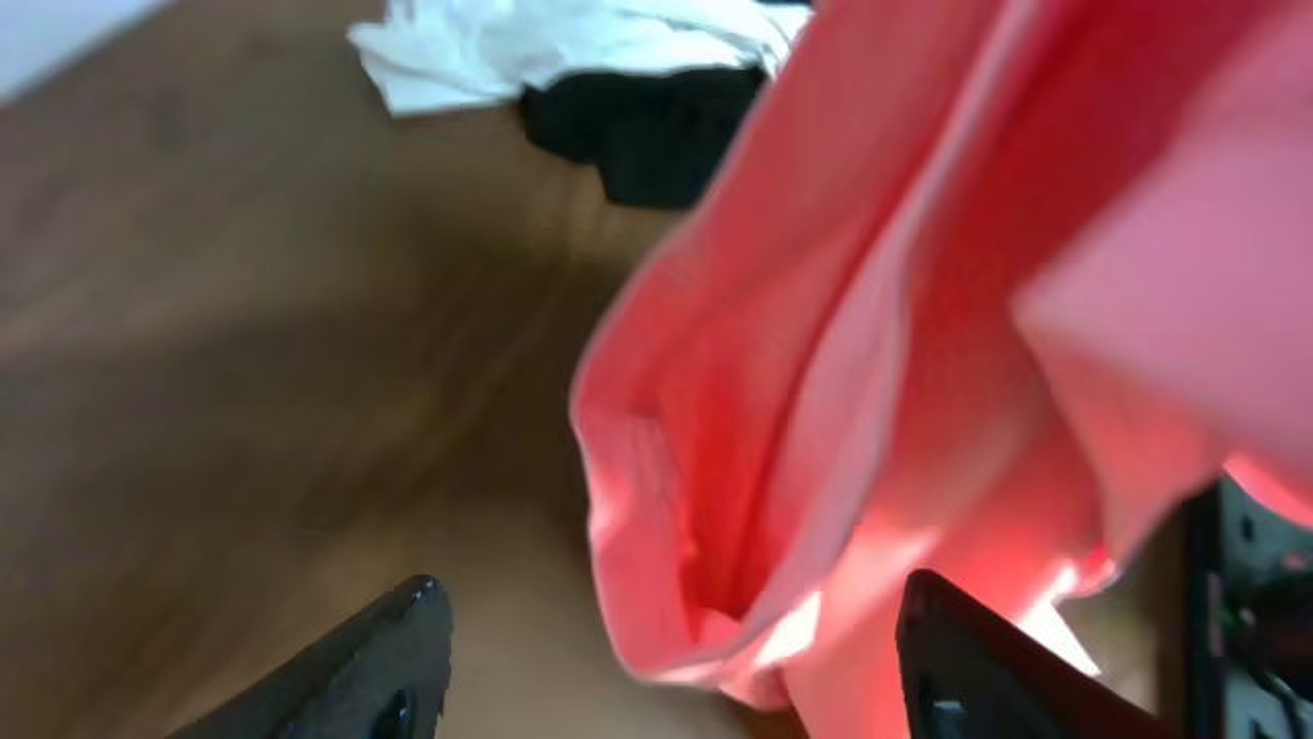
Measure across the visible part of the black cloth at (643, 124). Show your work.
Actual size: about 8.3 cm
Edge pixels: (642, 77), (646, 206)
Size in the image = sqrt((646 - 642)^2 + (206 - 77)^2) = 129 px
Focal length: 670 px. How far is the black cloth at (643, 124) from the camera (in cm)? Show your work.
Depth = focal length * actual size / size in the image = 670 * 8.3 / 129 = 43.1 cm
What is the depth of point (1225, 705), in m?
0.319
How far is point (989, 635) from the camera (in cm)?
7.2
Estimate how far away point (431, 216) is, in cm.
40.3
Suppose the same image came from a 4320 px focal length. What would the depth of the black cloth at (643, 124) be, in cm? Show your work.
Depth = focal length * actual size / size in the image = 4320 * 8.3 / 129 = 278.0 cm
